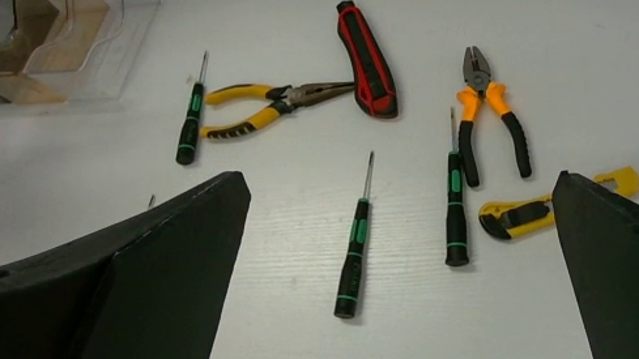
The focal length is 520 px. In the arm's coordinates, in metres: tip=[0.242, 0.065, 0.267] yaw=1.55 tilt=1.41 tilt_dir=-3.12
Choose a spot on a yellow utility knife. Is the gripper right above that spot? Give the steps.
Yellow utility knife: pixel (507, 221)
Spot straight below the gripper: (484, 328)
Error right in the image ≈ 0.024 m
Error up in the image ≈ 0.077 m
Image right, in the arm's axes = (cos(yaw), sin(yaw)) = (cos(1.55), sin(1.55)) = (0.021, 1.000)
Image up, in the arm's axes = (-sin(yaw), cos(yaw)) = (-1.000, 0.021)
Move = error right * image right + error up * image up = 0.024 * (0.021, 1.000) + 0.077 * (-1.000, 0.021) = (-0.076, 0.026) m
Target = tip + move = (0.242, 0.065) + (-0.076, 0.026) = (0.166, 0.091) m
Distance to move = sqrt((-0.076)^2 + 0.026^2) = 0.080 m
Lined up (within 0.02 m)? 0.080 >= 0.02, so no
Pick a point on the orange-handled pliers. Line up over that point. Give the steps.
Orange-handled pliers: pixel (481, 88)
Spot straight below the gripper: (484, 328)
Error right in the image ≈ 0.014 m
Error up in the image ≈ 0.202 m
Image right, in the arm's axes = (cos(yaw), sin(yaw)) = (cos(1.55), sin(1.55)) = (0.021, 1.000)
Image up, in the arm's axes = (-sin(yaw), cos(yaw)) = (-1.000, 0.021)
Move = error right * image right + error up * image up = 0.014 * (0.021, 1.000) + 0.202 * (-1.000, 0.021) = (-0.202, 0.018) m
Target = tip + move = (0.242, 0.065) + (-0.202, 0.018) = (0.040, 0.083) m
Distance to move = sqrt((-0.202)^2 + 0.018^2) = 0.203 m
Lined up to begin with (within 0.02 m)? 0.203 >= 0.02, so no
